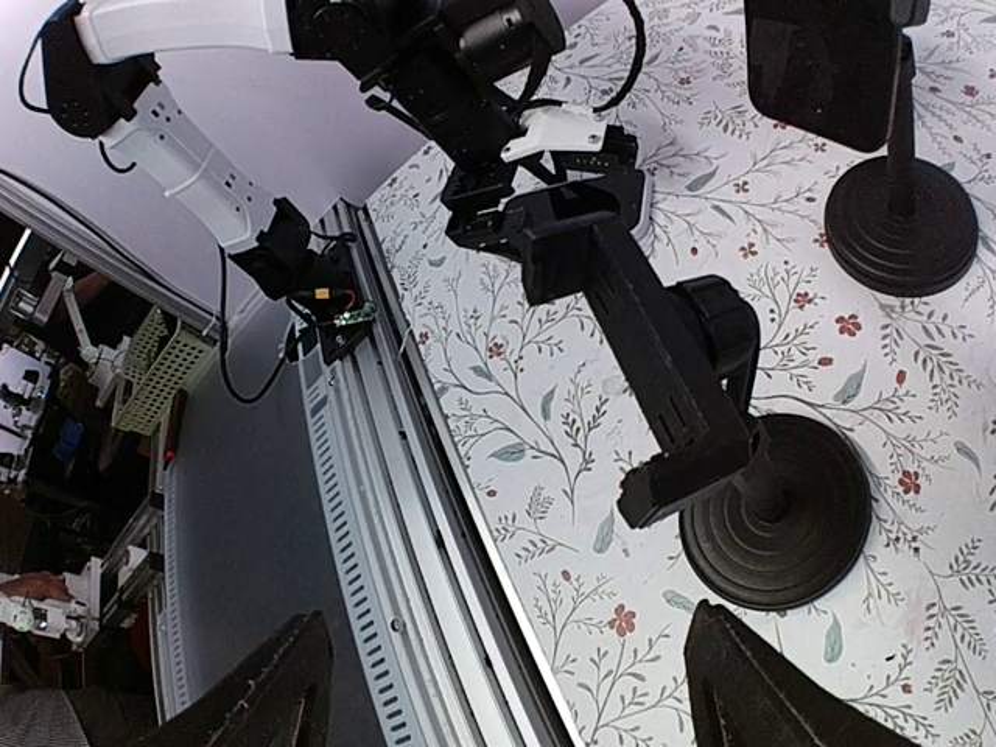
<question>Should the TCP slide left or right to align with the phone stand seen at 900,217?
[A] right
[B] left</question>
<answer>A</answer>
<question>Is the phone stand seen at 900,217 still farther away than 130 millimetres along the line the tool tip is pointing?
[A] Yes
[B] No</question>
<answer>A</answer>
